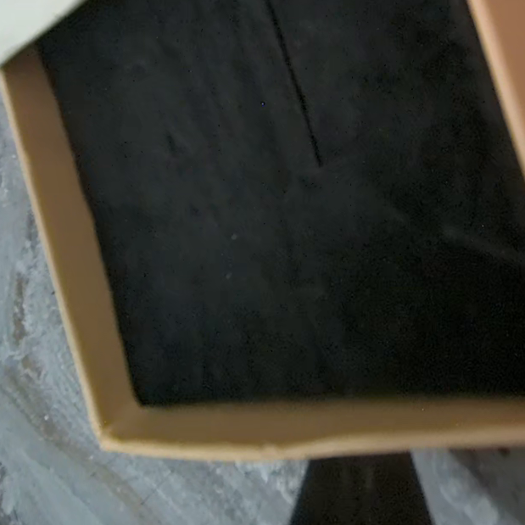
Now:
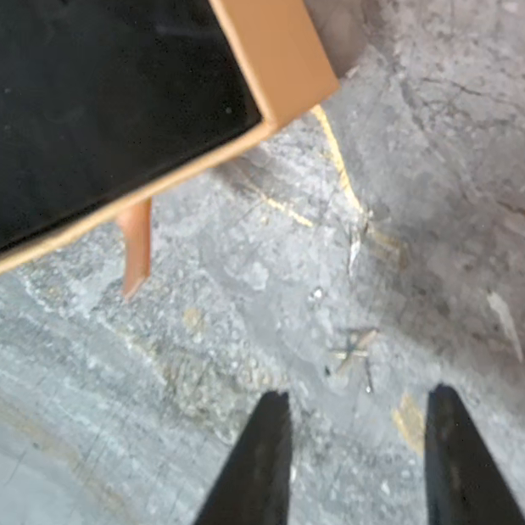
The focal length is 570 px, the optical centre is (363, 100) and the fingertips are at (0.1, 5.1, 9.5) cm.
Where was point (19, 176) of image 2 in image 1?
[235, 335]
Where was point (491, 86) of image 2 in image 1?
out of view
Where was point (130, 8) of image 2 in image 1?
[407, 194]
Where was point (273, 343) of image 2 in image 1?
out of view
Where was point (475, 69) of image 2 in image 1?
out of view
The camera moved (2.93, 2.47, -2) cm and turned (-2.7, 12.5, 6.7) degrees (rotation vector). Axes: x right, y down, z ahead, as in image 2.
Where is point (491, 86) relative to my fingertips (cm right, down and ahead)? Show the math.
Match in image 1: out of view, so can't triangulate
Estimated depth ≈ 10.3 cm
Right of the camera = (x − centre x) × depth ÷ focal length = (491 − 363) × 10.3 ÷ 570 = 2.3 cm
Down from the camera = (y − centre y) × depth ÷ focal length = (86 − 100) × 10.3 ÷ 570 = -0.3 cm
Offset = (right, down, depth) − fingertips = (2.3, -0.3, 10.3) − (0.1, 5.1, 9.5) = (2.2, -5.4, 0.8) cm
Is that point where the fingertips would close? no
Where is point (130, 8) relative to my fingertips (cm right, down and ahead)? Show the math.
Match in image 1: (407, 194)
Lens distortion: small
With the camera's turn undone = (407, 194) rotated by (2.7, -12.5, -6.7) degrees = (292, 168)
Shift in x = 292 − 130 = 162 px
Pixels from centre = 292 − 363 = -71 px
Depth = (focal length × move right − pixels from centre × move ahead) ÷ shift = (570 × 2.93 − (-71) × (-2)) ÷ 162 = (1670.1 − 142) ÷ 162 = 1528.1 ÷ 162 = 9.4 cm
Right of the camera = (x − centre x) × depth ÷ focal length = (130 − 363) × 9.4 ÷ 570 = -3.8 cm
Down from the camera = (y − centre y) × depth ÷ focal length = (8 − 100) × 9.4 ÷ 570 = -1.5 cm
Offset = (right, down, depth) − fingertips = (-3.8, -1.5, 9.4) − (0.1, 5.1, 9.5) = (-3.9, -6.6, -0.1) cm
Is that point where the fingertips would close? no
